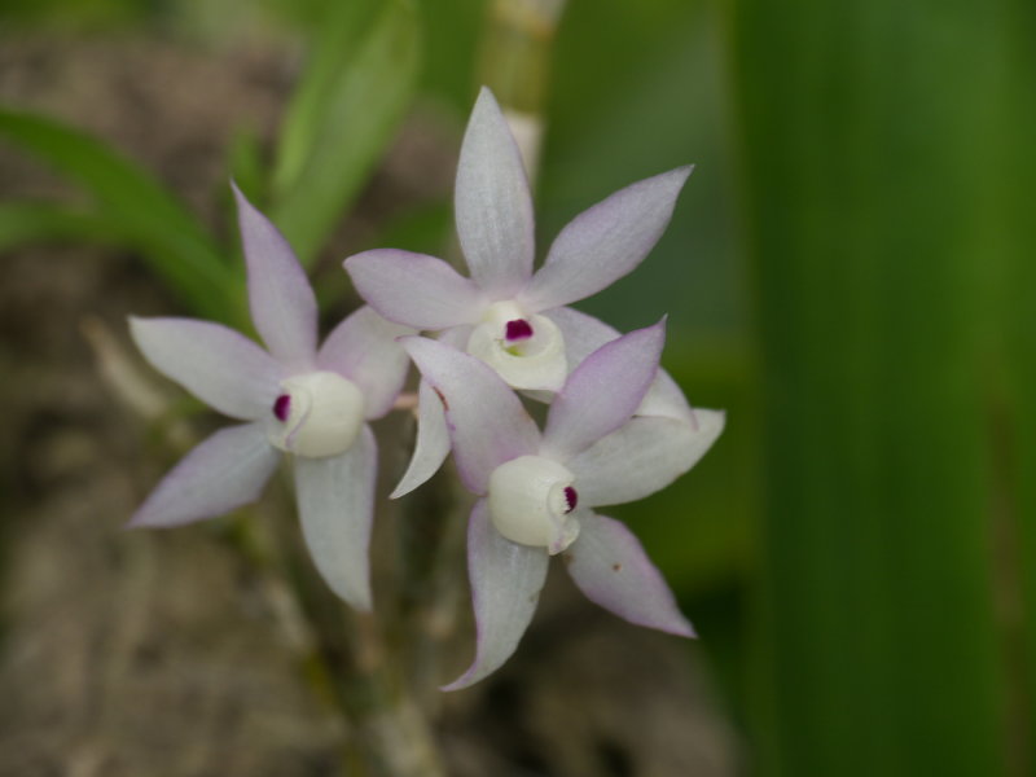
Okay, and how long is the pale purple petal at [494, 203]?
0.7 inches
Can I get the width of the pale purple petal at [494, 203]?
0.3 inches
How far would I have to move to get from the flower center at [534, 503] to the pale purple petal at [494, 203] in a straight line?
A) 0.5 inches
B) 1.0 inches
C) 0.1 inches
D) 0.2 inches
B)
